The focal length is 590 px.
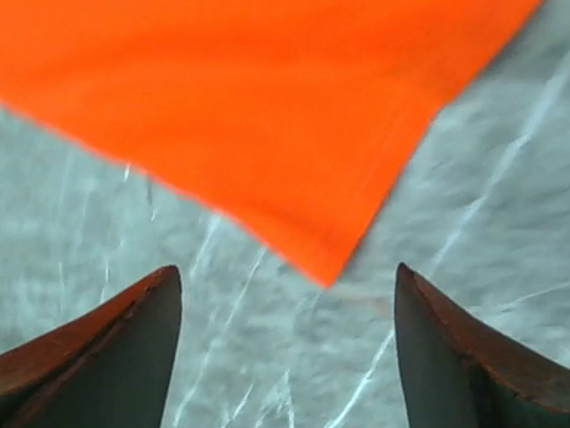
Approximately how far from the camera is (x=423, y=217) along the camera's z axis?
0.258m

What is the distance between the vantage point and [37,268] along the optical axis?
35.9 centimetres

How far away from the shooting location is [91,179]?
316mm

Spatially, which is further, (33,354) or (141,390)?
(141,390)

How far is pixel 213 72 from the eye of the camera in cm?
25.9

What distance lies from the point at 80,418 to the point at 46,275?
0.969 feet

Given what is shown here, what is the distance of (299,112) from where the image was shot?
0.254 meters

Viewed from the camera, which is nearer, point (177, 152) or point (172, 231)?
point (177, 152)

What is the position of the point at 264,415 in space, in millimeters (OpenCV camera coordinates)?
(-11, 117, 340)

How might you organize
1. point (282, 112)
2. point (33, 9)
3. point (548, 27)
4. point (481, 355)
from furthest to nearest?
point (33, 9)
point (282, 112)
point (548, 27)
point (481, 355)

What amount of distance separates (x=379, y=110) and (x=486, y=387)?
18.0cm

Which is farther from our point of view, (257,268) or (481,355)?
(257,268)

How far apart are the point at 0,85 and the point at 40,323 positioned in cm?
15.4

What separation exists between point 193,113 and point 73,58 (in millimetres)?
66

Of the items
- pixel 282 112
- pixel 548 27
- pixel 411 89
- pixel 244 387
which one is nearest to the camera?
pixel 548 27

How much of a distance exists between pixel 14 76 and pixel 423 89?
0.678ft

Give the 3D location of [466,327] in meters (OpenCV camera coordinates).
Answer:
(0.032, 0.020, 0.102)

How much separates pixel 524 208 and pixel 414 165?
0.049m

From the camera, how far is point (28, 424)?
2.78 inches

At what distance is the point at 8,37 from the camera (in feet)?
0.962

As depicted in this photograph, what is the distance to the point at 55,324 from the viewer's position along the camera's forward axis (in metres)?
0.373

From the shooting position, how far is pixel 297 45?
0.796ft

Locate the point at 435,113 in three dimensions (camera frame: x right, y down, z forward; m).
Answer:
(0.062, -0.041, 0.238)
